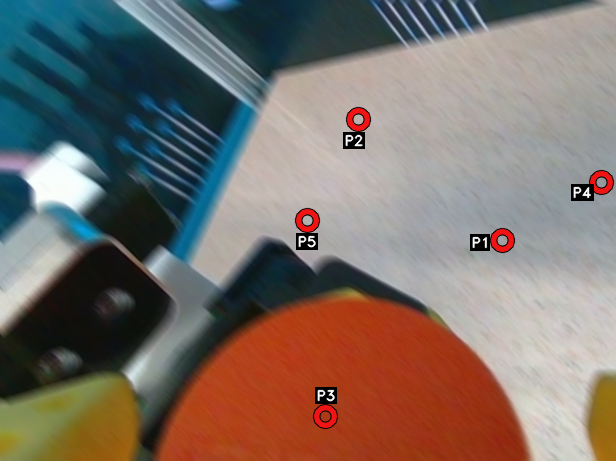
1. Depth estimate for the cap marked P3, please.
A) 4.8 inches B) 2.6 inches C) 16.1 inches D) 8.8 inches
B)
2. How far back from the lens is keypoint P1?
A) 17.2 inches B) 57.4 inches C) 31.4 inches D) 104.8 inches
A)
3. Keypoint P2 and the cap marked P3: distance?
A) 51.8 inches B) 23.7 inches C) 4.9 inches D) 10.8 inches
B)
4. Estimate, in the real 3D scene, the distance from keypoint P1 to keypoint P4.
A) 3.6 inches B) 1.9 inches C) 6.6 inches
A)
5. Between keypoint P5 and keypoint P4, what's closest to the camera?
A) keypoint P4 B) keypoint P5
A)
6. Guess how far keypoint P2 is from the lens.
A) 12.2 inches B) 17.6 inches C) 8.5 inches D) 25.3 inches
D)
